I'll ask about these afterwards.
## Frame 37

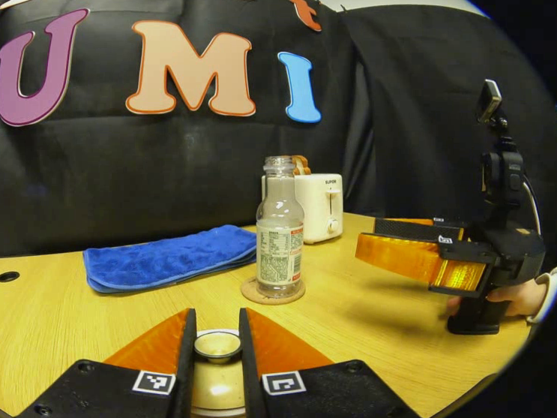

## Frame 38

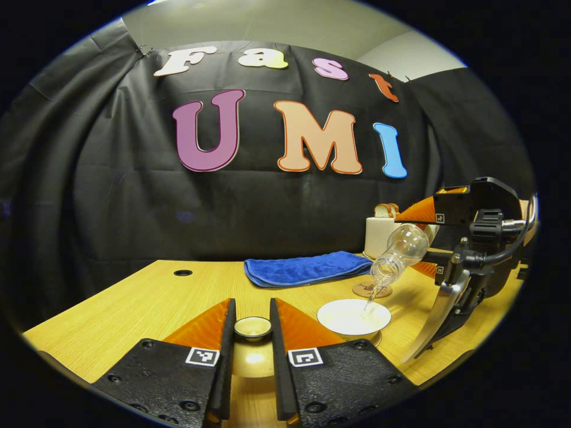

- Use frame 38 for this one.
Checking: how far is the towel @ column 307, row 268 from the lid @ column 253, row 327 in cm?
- 37.1 cm
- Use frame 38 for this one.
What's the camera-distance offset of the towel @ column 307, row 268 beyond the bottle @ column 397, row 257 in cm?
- 27.3 cm
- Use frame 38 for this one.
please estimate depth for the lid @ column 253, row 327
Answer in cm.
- 10.0 cm
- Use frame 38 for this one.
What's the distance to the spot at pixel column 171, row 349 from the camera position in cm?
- 5.2 cm
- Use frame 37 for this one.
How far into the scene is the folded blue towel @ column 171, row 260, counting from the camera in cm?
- 35.0 cm
